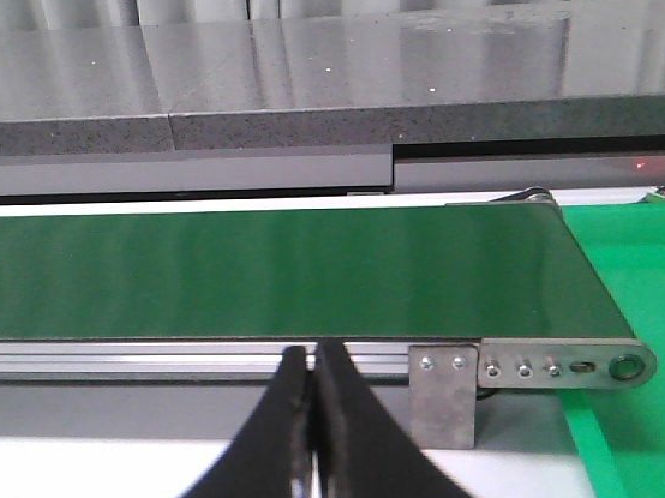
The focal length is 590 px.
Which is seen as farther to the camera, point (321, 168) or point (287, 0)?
point (287, 0)

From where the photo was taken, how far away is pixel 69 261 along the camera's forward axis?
15.09 inches

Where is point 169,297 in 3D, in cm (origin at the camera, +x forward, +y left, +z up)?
(34.2, 9.5, -2.8)

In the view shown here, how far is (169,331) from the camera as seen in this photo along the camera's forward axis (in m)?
0.313

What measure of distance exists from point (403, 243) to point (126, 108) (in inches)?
14.59

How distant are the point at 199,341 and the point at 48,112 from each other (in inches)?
16.65

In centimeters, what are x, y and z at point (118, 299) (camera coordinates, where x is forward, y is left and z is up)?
(34.2, 12.5, -2.9)

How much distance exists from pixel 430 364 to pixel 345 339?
4.4 cm

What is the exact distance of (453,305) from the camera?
0.322 metres

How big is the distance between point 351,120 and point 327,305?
0.942 feet

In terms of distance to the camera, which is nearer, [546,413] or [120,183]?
[546,413]

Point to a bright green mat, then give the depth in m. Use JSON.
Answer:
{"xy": [636, 277], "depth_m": 0.457}

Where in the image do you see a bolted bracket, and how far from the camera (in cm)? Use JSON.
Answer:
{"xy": [528, 366], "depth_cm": 29.4}

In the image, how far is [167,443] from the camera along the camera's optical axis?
1.113 ft

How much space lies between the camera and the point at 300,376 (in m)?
0.098

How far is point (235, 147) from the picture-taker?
0.588m

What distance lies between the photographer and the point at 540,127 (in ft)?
1.846

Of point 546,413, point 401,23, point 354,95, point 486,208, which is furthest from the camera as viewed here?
point 401,23

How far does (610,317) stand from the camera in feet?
1.007
